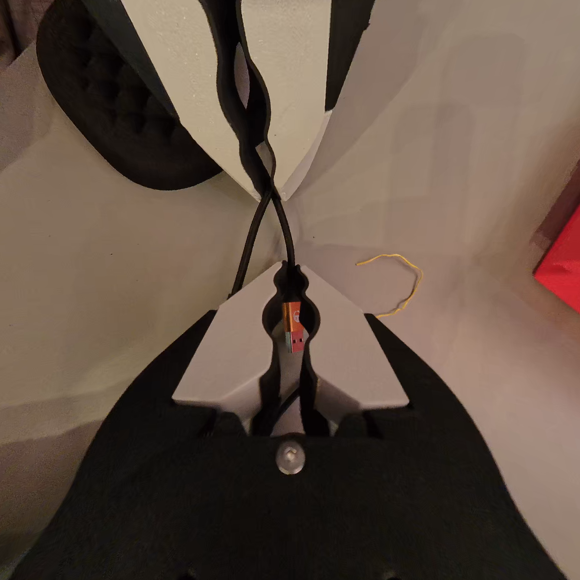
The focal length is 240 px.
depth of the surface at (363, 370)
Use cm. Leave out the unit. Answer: 7.2
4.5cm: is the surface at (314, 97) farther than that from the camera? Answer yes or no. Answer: yes
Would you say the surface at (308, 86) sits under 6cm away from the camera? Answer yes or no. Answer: no
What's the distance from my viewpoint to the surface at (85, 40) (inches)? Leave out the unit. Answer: 5.4
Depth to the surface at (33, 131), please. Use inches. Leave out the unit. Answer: 5.9
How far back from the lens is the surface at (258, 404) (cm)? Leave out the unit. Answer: 7.1
